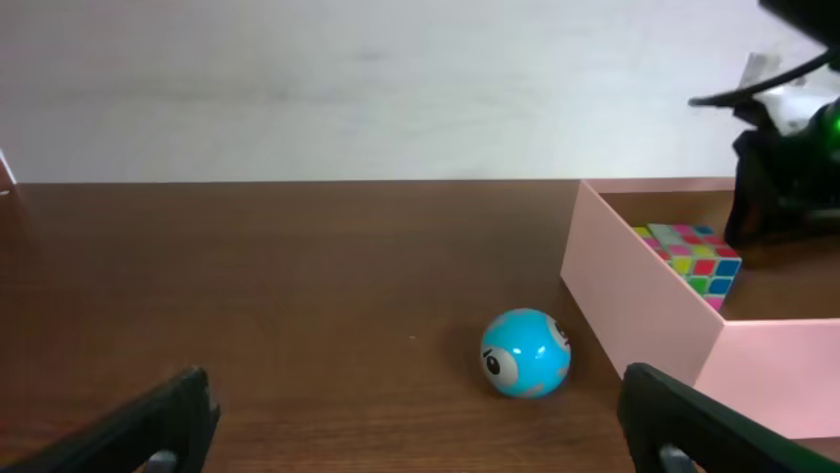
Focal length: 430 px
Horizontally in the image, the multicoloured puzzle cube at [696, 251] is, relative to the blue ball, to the right.
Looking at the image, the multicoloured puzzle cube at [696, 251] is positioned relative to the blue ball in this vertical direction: up.
